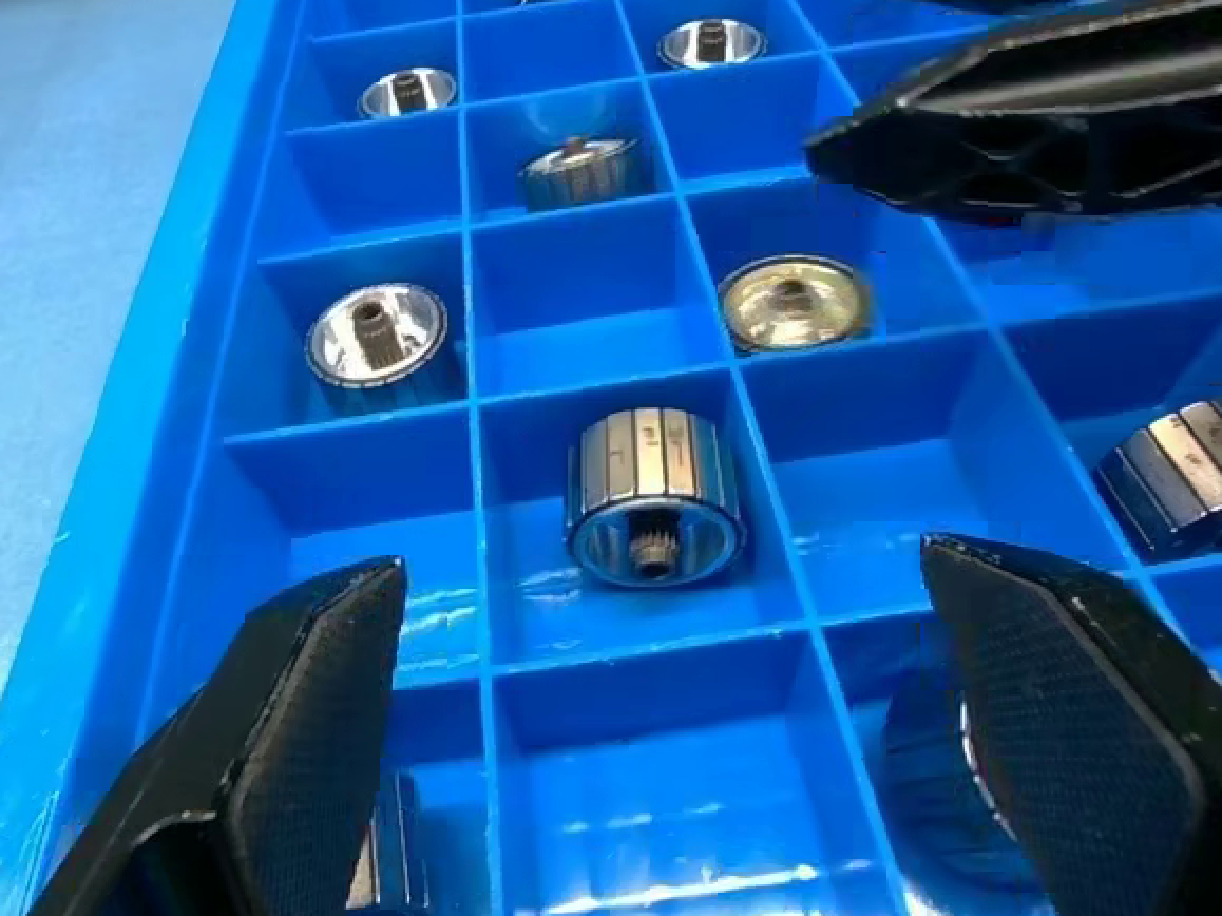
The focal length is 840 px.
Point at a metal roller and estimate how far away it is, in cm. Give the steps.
Position in the image: (655, 518)
Endpoints: (655, 408), (655, 585)
Span in the image = 585 − 408 = 177 px
True span ≈ 3.4 cm
Distance = focal length × true span / span in the image = 840 × 3.4 / 177 = 16.1 cm
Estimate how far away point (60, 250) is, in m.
0.272
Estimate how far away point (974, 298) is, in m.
0.165
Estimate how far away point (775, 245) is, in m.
0.210
